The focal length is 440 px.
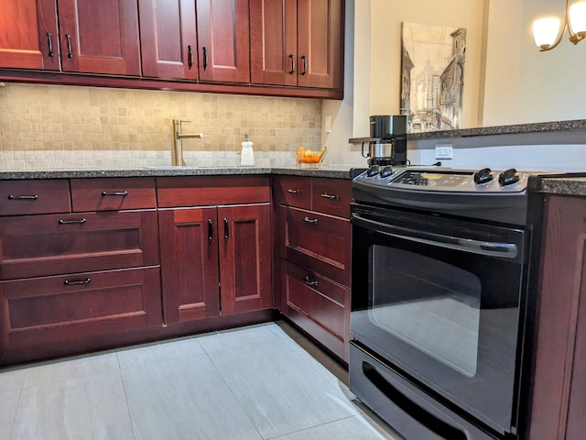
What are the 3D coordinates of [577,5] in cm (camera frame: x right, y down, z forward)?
(142, -108, 222)

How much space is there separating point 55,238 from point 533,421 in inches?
77.1

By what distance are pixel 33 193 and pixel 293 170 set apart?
1.17m

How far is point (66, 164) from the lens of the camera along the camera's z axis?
2477 millimetres

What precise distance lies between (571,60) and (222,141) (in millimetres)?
2389

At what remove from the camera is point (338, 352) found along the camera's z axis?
6.39 feet

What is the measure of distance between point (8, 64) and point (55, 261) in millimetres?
955

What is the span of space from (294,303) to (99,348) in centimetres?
100

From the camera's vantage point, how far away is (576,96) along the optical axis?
2947mm

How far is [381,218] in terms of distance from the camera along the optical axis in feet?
4.87

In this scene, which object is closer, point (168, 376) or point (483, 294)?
point (483, 294)

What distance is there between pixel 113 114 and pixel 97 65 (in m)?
0.36

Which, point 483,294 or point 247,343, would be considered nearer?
point 483,294

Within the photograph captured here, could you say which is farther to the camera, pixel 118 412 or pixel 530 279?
pixel 118 412

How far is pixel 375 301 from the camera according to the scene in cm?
158

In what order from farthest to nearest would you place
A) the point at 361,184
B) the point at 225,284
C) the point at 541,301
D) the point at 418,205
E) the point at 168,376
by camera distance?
the point at 225,284 → the point at 168,376 → the point at 361,184 → the point at 418,205 → the point at 541,301

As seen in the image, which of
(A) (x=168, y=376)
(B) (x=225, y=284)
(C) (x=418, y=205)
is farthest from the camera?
(B) (x=225, y=284)

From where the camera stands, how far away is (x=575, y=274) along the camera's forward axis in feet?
3.16

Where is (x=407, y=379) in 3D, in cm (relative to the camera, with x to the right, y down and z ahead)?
(37, 51, 142)

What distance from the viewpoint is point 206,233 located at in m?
2.29

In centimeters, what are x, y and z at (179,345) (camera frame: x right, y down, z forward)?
(-58, 64, 228)

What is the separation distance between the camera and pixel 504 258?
108 centimetres

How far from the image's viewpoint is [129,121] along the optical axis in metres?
2.58
